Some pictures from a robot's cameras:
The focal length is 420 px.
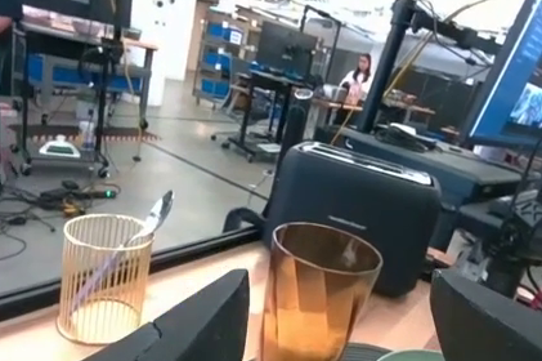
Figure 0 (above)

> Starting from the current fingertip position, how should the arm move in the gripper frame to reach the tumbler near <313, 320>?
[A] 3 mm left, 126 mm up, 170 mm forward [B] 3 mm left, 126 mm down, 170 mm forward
[B]
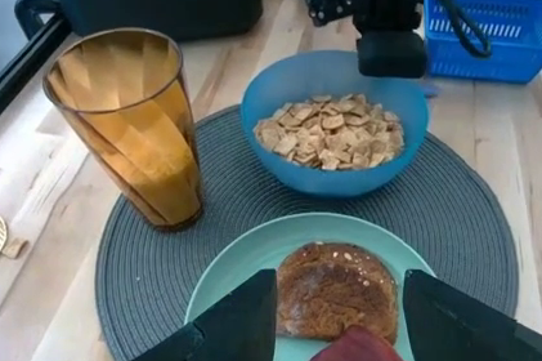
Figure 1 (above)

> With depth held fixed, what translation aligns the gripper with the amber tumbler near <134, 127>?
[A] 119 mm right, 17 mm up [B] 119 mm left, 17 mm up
[B]
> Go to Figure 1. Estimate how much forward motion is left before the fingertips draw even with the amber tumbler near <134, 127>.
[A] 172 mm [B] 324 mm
[A]
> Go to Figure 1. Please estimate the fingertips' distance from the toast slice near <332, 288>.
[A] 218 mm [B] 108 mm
[A]
